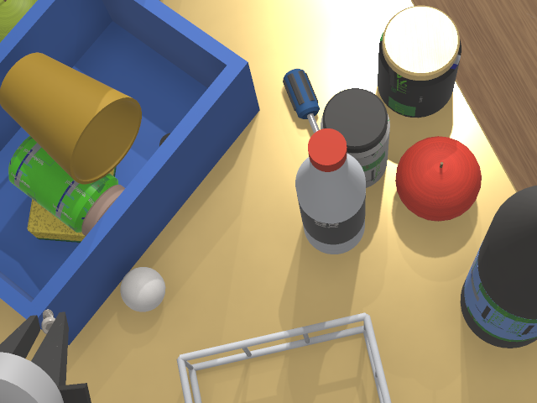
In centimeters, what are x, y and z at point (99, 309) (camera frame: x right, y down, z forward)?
(-16.4, 10.5, 103.3)

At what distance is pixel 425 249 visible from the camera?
1023mm

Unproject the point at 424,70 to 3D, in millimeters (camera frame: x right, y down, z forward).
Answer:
(141, -119, 961)

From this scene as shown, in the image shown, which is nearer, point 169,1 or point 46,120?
point 46,120

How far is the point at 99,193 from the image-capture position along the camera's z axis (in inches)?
38.09

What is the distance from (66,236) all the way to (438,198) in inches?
14.05

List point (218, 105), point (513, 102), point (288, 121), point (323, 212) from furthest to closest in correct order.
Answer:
point (513, 102), point (288, 121), point (218, 105), point (323, 212)

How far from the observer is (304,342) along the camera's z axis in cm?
100.0

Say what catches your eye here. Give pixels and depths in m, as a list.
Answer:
- jar (361, 128): 0.933 m
- cup (66, 114): 0.913 m

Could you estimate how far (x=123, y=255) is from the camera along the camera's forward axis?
1.000m

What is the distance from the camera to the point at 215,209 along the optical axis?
105.2 centimetres

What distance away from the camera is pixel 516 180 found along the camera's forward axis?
1.787 meters

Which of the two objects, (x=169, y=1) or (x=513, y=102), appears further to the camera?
(x=513, y=102)

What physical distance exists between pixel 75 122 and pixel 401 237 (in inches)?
13.11

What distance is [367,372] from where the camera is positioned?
99.5 centimetres

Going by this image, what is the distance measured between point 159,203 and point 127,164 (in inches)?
3.72

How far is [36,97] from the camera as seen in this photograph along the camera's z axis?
3.053 ft

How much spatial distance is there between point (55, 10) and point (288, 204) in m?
0.290
